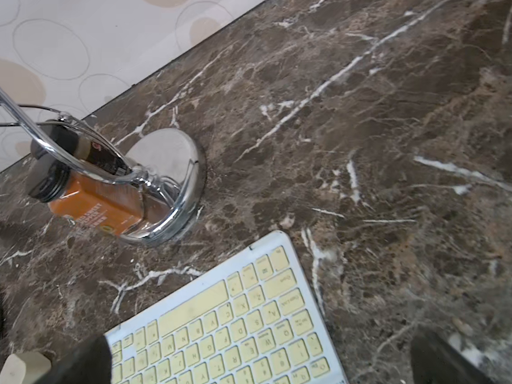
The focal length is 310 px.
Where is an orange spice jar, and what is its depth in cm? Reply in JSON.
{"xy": [102, 206], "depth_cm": 30.3}
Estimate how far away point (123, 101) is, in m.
0.52
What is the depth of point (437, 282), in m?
0.22
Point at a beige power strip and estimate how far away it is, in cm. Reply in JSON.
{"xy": [22, 369], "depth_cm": 33.7}
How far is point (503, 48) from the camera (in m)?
0.26
